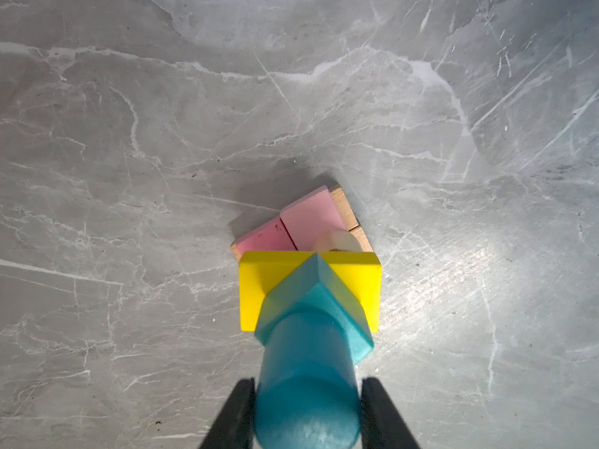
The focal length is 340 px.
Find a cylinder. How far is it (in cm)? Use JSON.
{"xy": [308, 402], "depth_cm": 8.1}
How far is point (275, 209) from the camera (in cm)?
21.3
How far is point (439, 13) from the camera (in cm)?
18.9
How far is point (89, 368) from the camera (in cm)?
23.8
